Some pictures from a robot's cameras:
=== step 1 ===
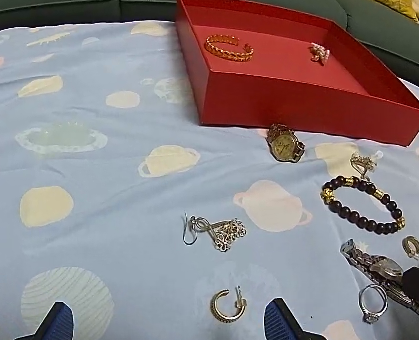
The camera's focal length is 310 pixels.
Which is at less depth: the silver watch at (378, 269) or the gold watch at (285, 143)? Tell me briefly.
The closer one is the silver watch.
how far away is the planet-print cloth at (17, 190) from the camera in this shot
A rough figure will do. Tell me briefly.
Around 177mm.
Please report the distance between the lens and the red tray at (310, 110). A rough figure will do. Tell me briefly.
I'd say 251mm.
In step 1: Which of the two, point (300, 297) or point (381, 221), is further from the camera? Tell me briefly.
Looks like point (381, 221).
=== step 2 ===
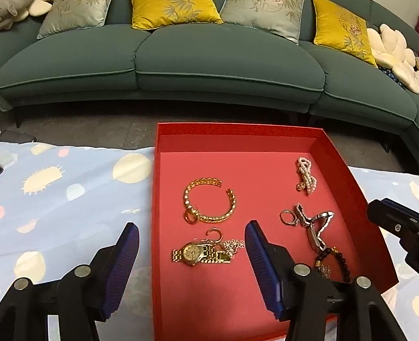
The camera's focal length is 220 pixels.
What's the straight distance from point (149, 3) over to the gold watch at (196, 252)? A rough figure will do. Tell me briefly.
Somewhere around 1057mm.
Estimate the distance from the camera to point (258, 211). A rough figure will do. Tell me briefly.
Roughly 252mm from the viewpoint.
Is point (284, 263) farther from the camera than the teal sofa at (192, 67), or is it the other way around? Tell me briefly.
My answer is the teal sofa at (192, 67).
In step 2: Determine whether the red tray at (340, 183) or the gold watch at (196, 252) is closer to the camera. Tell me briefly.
It's the gold watch.
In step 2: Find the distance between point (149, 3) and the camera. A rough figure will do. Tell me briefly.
Approximately 789mm.
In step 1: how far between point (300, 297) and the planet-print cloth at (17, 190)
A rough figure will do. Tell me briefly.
About 187mm apart.
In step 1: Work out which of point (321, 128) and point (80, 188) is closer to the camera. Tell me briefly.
That's point (80, 188).
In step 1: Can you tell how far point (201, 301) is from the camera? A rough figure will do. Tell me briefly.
Roughly 150mm.
